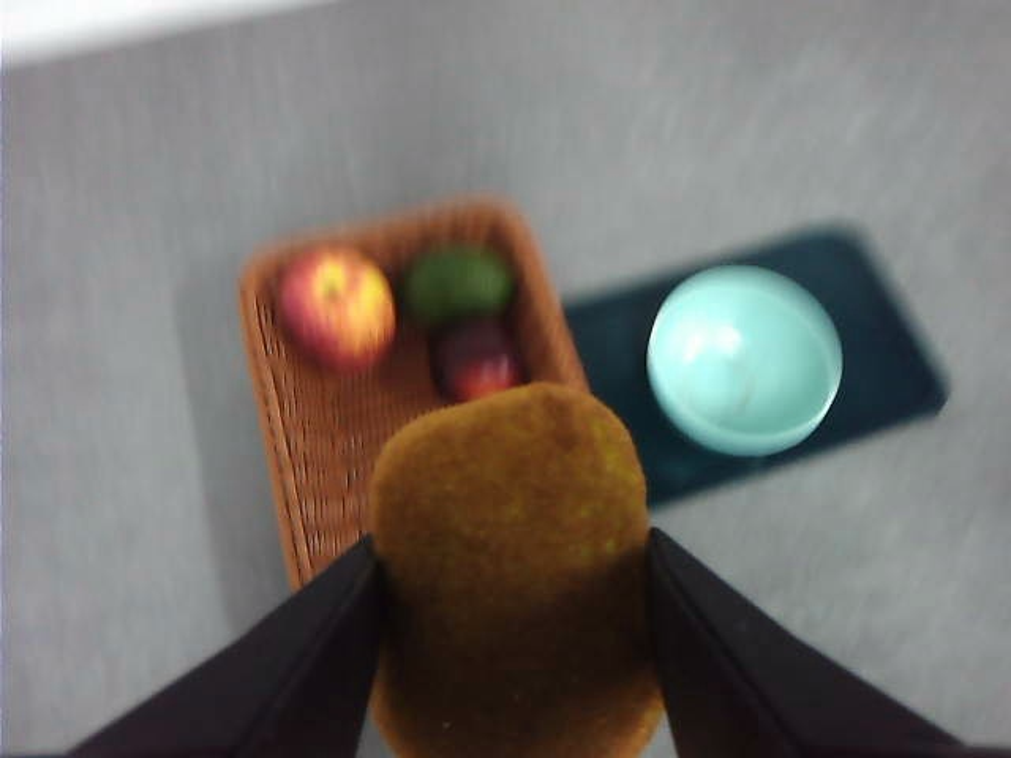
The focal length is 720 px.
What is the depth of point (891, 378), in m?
0.518
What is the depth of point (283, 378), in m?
0.454
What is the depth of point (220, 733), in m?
0.070
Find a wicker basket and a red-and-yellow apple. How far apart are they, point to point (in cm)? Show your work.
Wicker basket: pixel (327, 422), depth: about 47.6 cm
Red-and-yellow apple: pixel (335, 299), depth: about 44.4 cm
Difference in the image plane: about 7.9 cm
Depth difference = 47.6 - 44.4 = 3.2 cm
Straight-line distance = sqrt(difference in the image plane^2 + depth difference^2) = sqrt(7.9^2 + 3.2^2) = 8.5 cm
